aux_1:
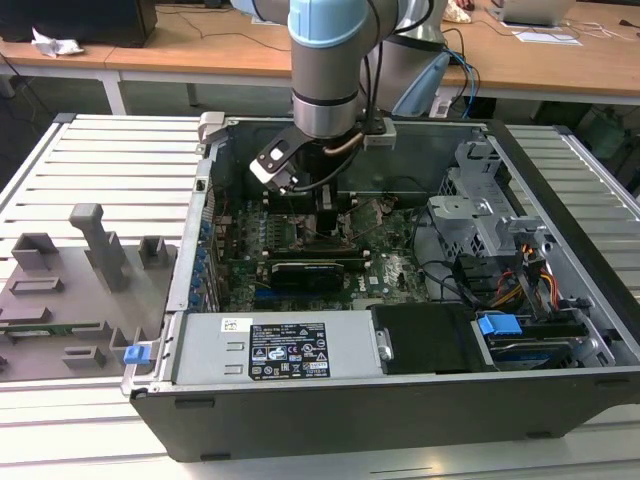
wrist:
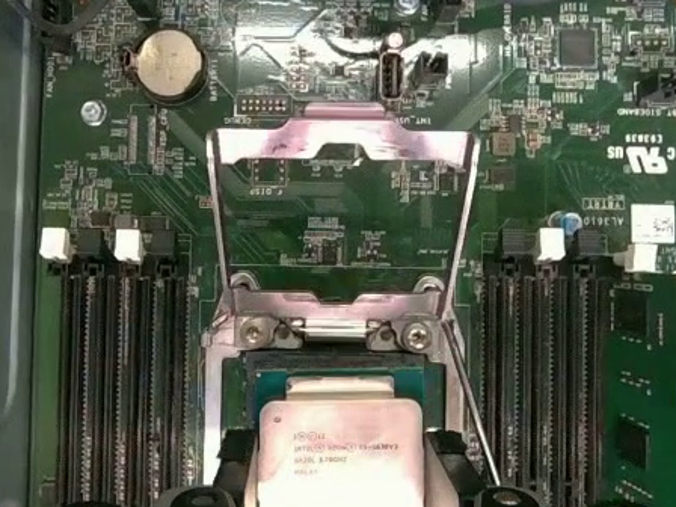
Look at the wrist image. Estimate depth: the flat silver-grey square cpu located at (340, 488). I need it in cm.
about 15.7 centimeters
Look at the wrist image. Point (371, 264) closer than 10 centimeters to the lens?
no
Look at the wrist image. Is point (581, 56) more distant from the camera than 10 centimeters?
yes
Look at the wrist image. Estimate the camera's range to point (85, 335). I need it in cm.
about 17.5 centimeters
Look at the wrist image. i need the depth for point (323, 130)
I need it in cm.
about 13.1 centimeters
